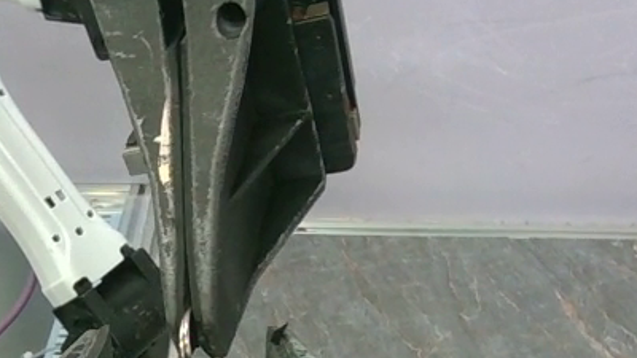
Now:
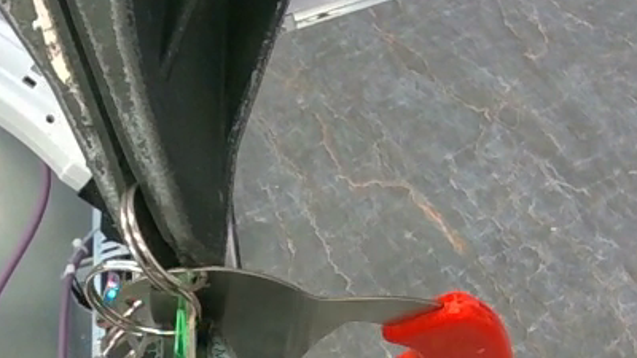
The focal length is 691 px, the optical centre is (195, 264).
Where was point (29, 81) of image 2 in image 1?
[49, 202]
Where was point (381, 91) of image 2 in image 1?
[335, 307]
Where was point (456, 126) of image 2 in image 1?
[391, 356]
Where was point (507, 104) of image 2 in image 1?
[437, 350]
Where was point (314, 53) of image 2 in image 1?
[287, 258]
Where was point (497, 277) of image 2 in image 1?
out of view
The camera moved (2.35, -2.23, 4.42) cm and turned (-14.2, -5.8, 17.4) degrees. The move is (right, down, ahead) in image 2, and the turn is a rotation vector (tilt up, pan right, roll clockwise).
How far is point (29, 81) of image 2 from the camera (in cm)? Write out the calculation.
Same point in image 1: (49, 202)
Lens distortion: small
With the camera's turn undone = (49, 202) rotated by (14.2, 5.8, -17.4) degrees = (77, 66)
Disparity in x = 77 - 29 = 48 px
Pixels from centre = 77 - 195 = -118 px
Depth = (focal length × move right - pixels from centre × move ahead) / disparity = (691 × 2.35 - (-118) × 4.42) / 48 = (1623.85 - (-521.56)) / 48 = 2145.41 / 48 = 44.7 cm
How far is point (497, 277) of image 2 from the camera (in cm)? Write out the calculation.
Same point in image 1: out of view, so can't triangulate
Estimated depth ≈ 48.5 cm
